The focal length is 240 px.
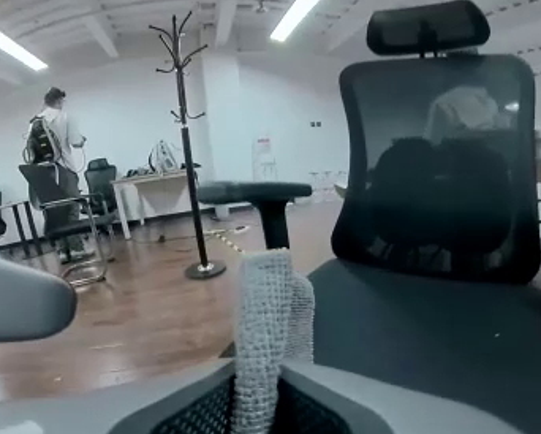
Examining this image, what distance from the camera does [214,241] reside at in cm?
230.4

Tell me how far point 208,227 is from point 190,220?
1.993 ft

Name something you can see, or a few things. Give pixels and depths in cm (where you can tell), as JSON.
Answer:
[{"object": "person", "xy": [52, 127]}, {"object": "coat stand", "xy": [187, 143], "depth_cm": 144.9}, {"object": "cloth", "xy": [264, 323], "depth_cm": 8.4}]

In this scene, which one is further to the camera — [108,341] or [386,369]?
[108,341]

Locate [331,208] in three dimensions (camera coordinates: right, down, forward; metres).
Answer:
(0.903, -0.136, 3.510)

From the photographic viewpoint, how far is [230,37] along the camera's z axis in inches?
126.68

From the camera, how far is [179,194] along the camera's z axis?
3.483 m

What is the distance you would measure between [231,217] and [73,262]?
204.2 centimetres

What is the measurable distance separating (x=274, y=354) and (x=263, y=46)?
4409 millimetres

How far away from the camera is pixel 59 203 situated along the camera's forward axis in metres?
1.338

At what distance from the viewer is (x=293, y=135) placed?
388.8 cm

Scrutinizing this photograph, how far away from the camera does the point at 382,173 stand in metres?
0.541

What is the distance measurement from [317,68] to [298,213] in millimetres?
2610

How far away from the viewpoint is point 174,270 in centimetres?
167.9

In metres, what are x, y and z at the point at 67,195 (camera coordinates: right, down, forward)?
(-1.643, -0.208, 1.581)

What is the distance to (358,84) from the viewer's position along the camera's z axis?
2.035 ft

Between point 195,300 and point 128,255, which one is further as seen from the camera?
point 128,255

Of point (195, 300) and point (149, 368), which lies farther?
point (195, 300)
